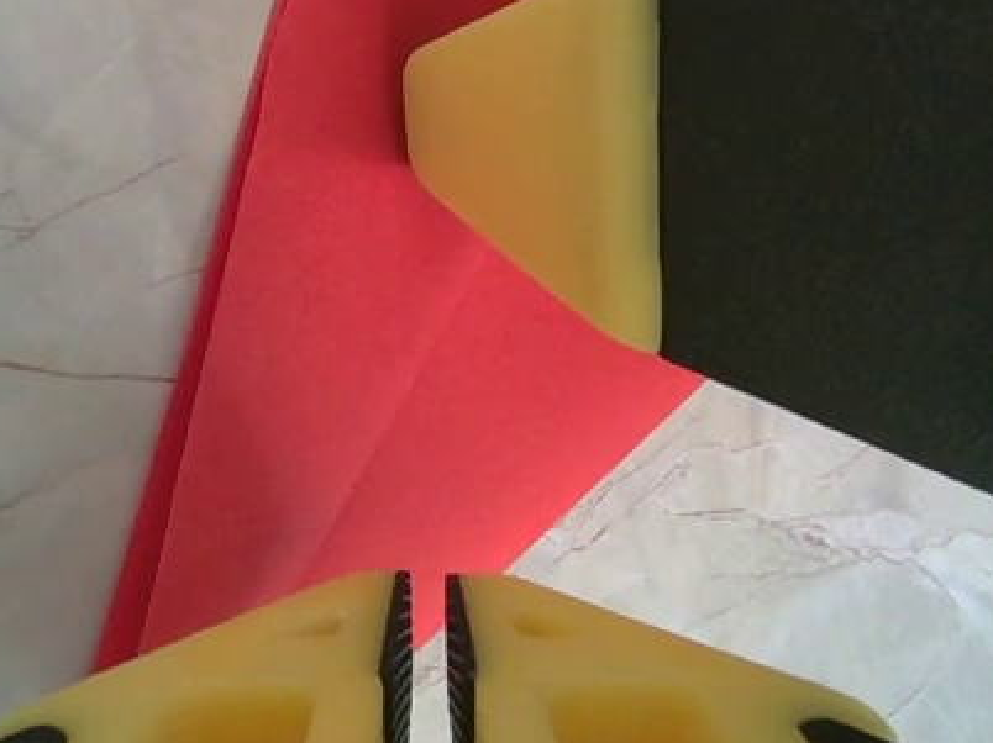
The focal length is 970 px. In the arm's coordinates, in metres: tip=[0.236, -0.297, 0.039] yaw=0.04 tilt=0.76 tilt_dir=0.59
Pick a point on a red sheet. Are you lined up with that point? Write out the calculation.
Red sheet: at (389, 406)
Spot straight below the gripper: (302, 552)
Offset right in the image ≈ 0.012 m
Offset up in the image ≈ 0.015 m
Image right, in the arm's axes = (cos(yaw), sin(yaw)) = (cos(0.04), sin(0.04)) = (0.999, 0.040)
Image up, in the arm's axes = (-sin(yaw), cos(yaw)) = (-0.040, 0.999)
Move = offset right * image right + offset up * image up = 0.012 * (0.999, 0.040) + 0.015 * (-0.040, 0.999) = (0.011, 0.015) m
Goal = tip + move = (0.236, -0.297) + (0.011, 0.015) = (0.247, -0.282) m
Length of the move = sqrt(0.011^2 + 0.015^2) = 0.019 m
Lined up (within 0.02 m)? 0.019 < 0.02, so yes
